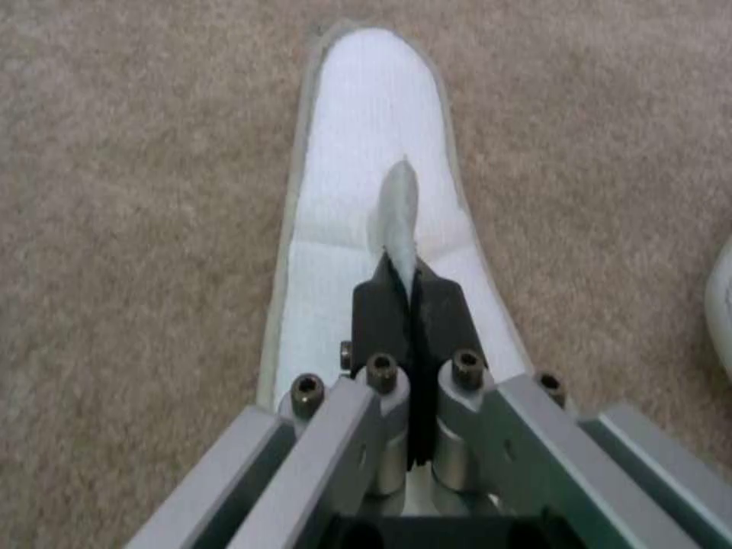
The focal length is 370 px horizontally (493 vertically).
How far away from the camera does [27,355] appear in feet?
0.483

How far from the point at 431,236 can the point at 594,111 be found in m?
0.211

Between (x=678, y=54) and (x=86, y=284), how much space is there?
505 mm

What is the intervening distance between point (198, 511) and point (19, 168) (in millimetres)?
210

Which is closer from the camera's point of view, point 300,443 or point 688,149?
point 300,443

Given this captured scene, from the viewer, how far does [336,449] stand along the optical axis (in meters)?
0.070

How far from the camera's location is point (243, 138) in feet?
0.739

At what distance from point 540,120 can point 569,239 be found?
0.095m

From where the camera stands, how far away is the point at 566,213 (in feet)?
0.784

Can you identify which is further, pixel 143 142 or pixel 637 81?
pixel 637 81

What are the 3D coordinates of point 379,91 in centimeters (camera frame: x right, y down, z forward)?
(0.6, -8.4, 22.3)

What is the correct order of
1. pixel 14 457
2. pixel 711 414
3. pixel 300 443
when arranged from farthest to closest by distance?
pixel 711 414, pixel 14 457, pixel 300 443

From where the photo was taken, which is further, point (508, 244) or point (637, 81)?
point (637, 81)

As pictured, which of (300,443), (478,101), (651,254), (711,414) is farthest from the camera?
(478,101)

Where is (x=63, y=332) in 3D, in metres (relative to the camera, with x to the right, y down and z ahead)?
(-0.128, 0.017, 0.154)

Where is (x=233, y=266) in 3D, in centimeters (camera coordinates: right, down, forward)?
(-6.7, -0.4, 18.3)

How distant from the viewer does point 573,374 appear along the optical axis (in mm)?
181

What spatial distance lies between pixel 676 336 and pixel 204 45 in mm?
326

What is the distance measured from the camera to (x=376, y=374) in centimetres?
9.2

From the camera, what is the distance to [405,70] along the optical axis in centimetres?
24.0

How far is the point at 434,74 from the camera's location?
277mm

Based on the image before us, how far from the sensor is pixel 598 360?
0.188 metres

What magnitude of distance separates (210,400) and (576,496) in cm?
13.5
